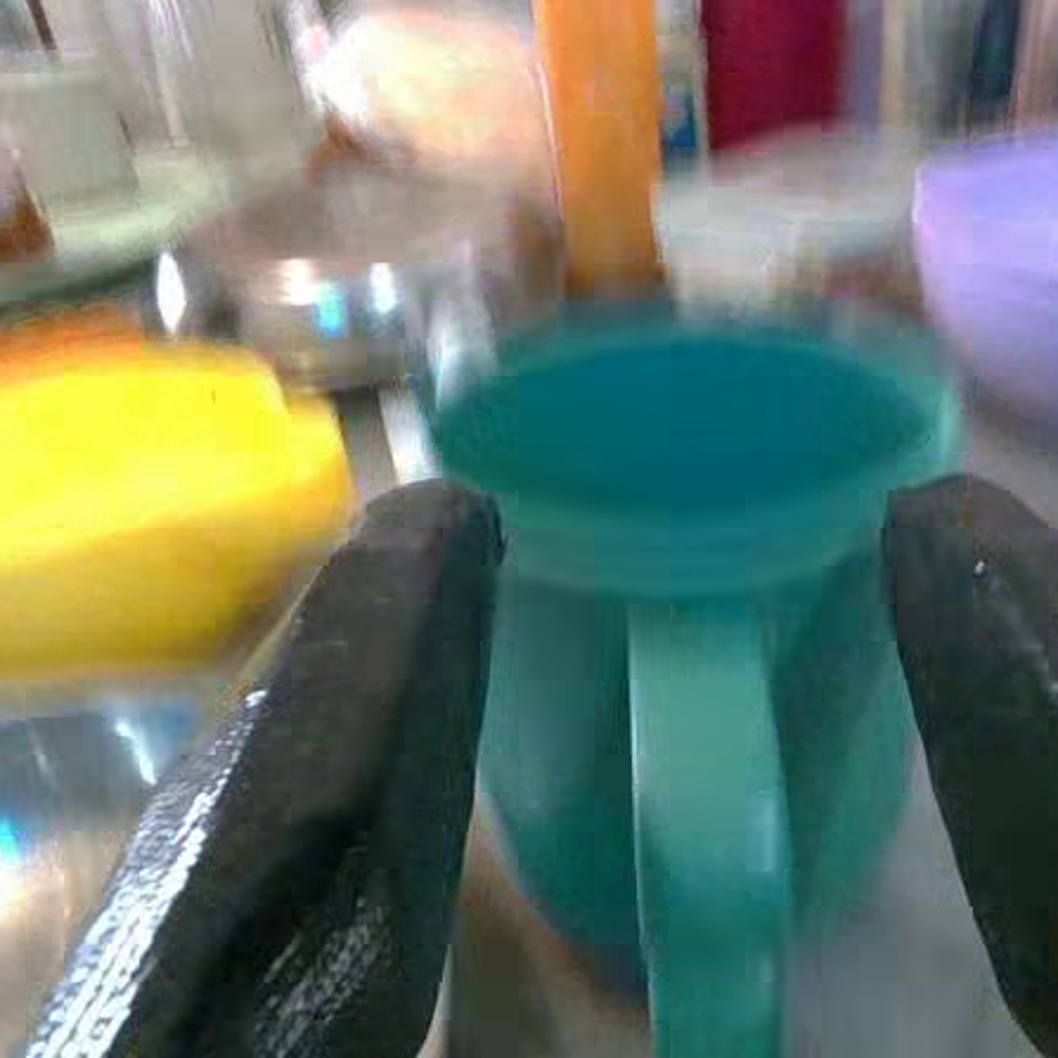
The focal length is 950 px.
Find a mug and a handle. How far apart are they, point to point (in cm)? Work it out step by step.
Mug: pixel (699, 739), depth: about 9.3 cm
Handle: pixel (708, 784), depth: about 9.0 cm
Difference across the image: about 0.3 cm
Depth difference = 9.3 - 9.0 = 0.3 cm
Straight-line distance = sqrt(difference across the image^2 + depth difference^2) = sqrt(0.3^2 + 0.3^2) = 0.4 cm
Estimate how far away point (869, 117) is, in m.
0.551
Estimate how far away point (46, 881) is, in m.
0.158
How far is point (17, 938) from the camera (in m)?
0.153
